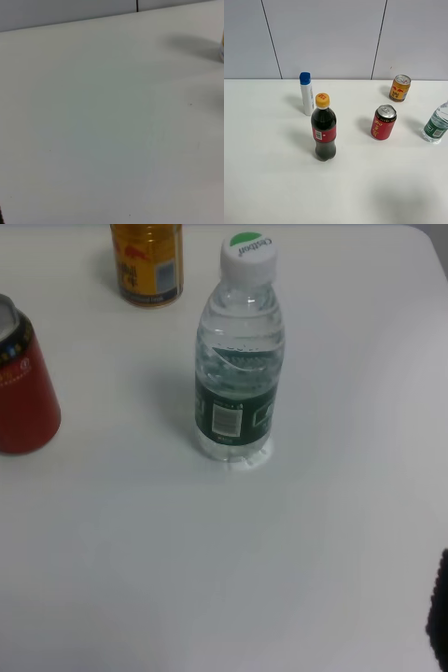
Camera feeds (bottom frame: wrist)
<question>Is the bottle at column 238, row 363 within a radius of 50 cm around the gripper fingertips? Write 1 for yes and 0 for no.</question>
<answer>1</answer>
